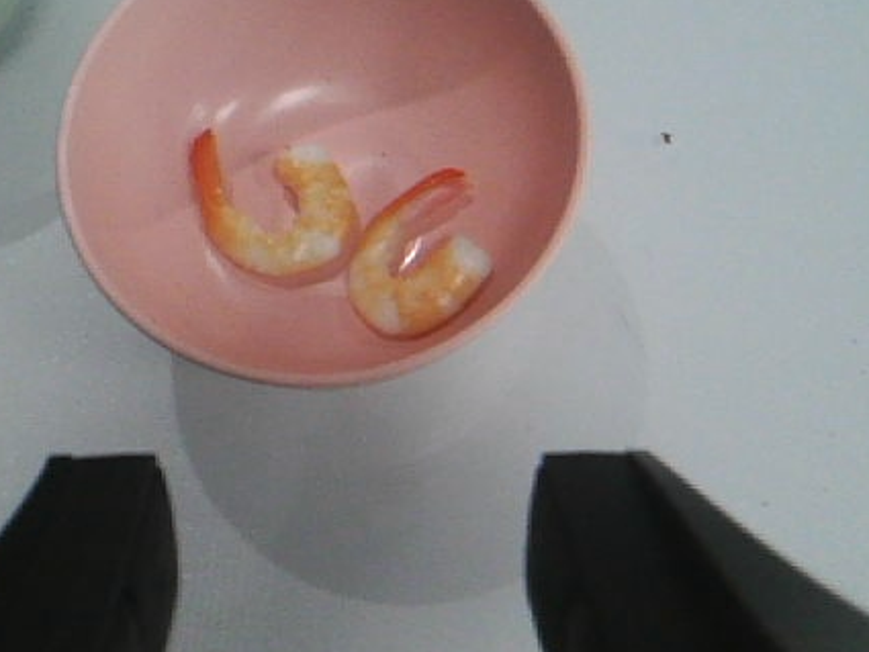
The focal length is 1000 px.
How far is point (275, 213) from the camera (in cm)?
30.5
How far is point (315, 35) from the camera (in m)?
0.308
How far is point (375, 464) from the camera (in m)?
0.283
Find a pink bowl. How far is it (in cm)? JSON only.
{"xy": [362, 35], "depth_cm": 30.8}
